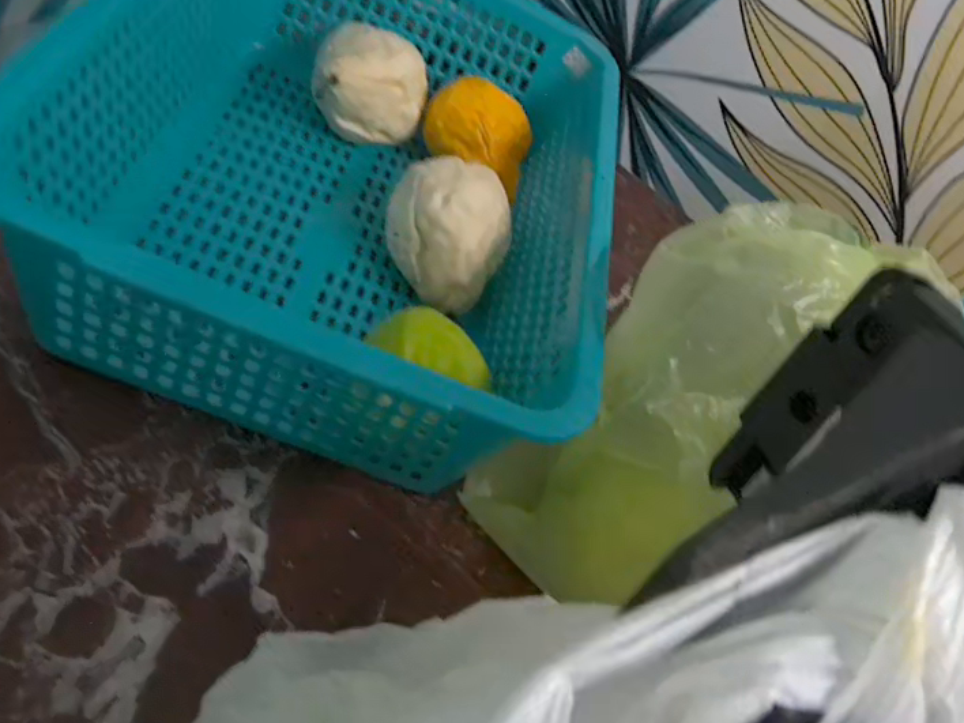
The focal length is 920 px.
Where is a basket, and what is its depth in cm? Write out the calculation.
Position in the image: (207, 358)
Endpoints: (17, 56), (608, 278)
Apparent size = √((608 - 17)² + (278 - 56)²) = 631 px
True size ≈ 26.6 cm
Depth = focal length × true size / apparent size = 920 × 26.6 / 631 = 38.8 cm
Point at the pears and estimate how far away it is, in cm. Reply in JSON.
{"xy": [450, 228], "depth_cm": 50.4}
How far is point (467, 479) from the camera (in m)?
0.453
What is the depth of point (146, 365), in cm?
38.9
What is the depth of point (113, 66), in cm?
42.4
